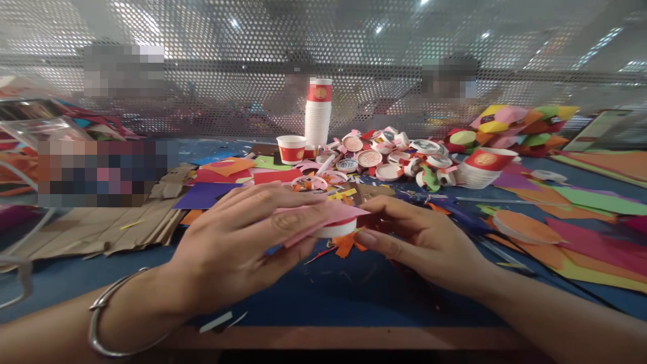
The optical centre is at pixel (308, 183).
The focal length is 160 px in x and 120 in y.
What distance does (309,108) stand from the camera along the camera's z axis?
439mm

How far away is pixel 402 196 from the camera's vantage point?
0.963 feet

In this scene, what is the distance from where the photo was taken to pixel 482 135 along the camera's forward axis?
476 millimetres

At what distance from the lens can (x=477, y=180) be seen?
33.7 cm

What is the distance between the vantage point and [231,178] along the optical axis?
0.345 meters

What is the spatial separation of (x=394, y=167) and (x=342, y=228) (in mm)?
304

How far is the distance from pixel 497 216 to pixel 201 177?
1.788ft

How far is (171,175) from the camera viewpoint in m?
0.331

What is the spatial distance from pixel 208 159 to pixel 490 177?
65.0 cm

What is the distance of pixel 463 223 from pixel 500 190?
0.216m

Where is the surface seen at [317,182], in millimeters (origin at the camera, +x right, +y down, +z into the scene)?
(19, -4, 343)

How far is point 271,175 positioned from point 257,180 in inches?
1.47

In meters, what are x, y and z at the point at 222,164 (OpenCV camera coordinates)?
(-0.207, -0.062, 0.394)

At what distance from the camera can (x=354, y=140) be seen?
1.289 ft

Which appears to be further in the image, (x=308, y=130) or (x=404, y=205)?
(x=308, y=130)

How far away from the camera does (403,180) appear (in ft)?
1.220

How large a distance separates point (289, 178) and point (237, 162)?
14.9cm

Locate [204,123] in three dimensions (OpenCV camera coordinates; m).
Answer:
(-0.369, -0.284, 0.582)

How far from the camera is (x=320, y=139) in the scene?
1.642 feet
